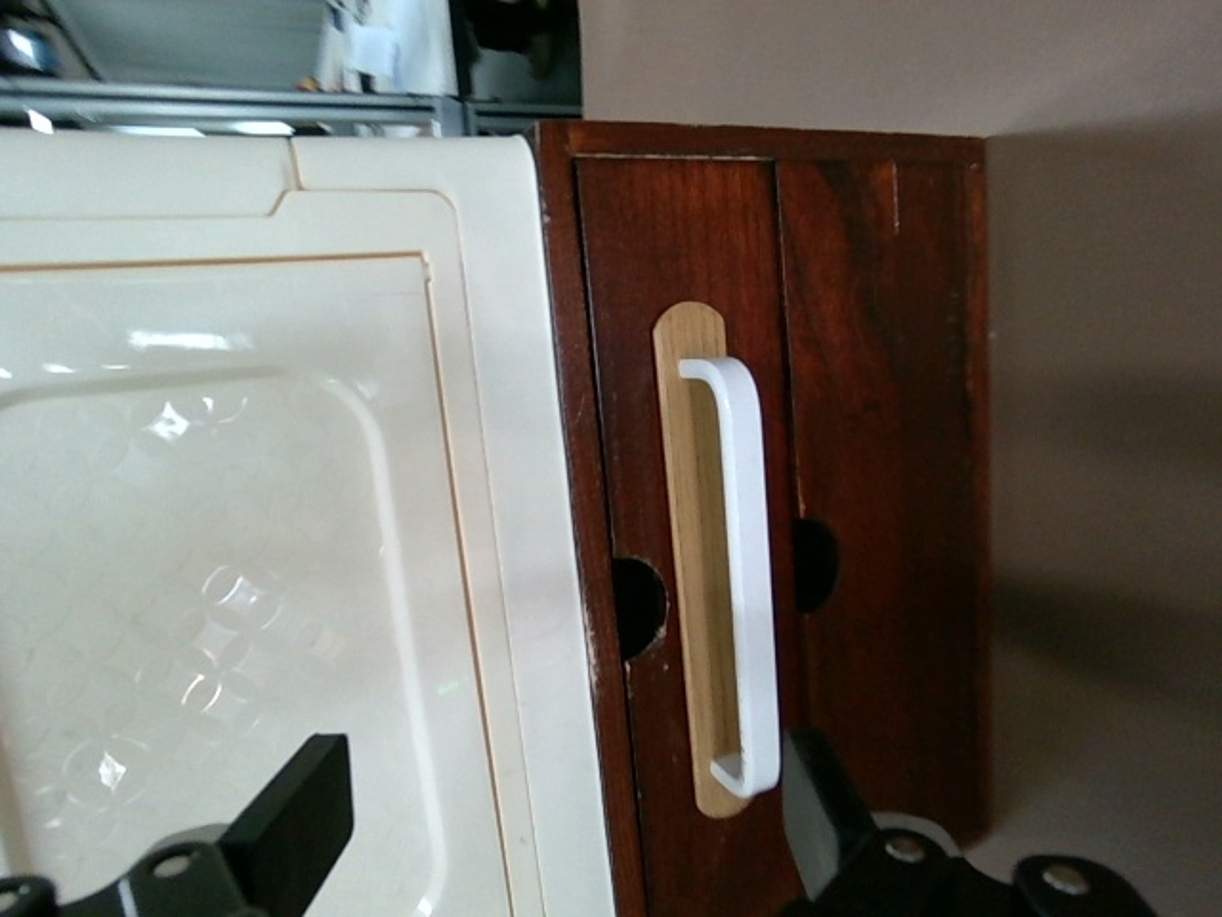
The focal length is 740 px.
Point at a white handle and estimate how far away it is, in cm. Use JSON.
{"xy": [749, 772], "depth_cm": 27.8}
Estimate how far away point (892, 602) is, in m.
0.33
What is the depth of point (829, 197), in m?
0.29
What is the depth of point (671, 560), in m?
0.29
